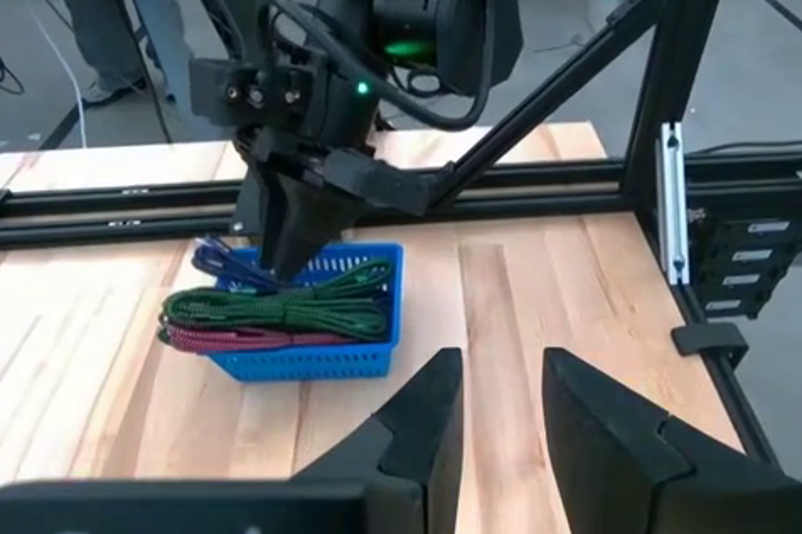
Question: find the forward offset of the blue basket located at (317, 364) from the fingertips along the gripper's pointing direction
Answer: ~27.9 centimeters

Question: Is the tool tip left of the blue basket located at (317, 364)?
Answer: nope

